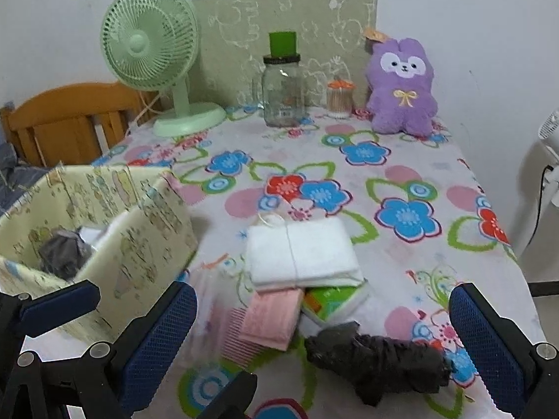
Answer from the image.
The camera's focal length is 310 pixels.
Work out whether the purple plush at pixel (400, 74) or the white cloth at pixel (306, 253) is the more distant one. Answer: The purple plush lies farther out.
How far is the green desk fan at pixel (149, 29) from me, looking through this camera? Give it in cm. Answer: I'd say 41.3cm.
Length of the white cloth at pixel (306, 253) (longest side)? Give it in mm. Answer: Maybe 86mm.
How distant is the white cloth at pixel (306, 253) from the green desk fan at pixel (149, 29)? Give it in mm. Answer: About 479mm apart.
